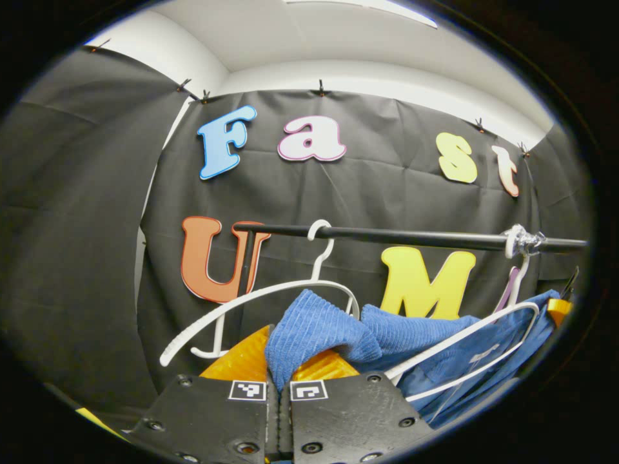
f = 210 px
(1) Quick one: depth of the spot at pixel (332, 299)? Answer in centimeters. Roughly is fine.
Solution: 54 cm, roughly.
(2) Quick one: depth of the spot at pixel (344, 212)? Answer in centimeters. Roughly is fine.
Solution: 57 cm, roughly.
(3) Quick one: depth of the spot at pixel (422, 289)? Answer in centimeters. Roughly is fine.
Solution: 49 cm, roughly.
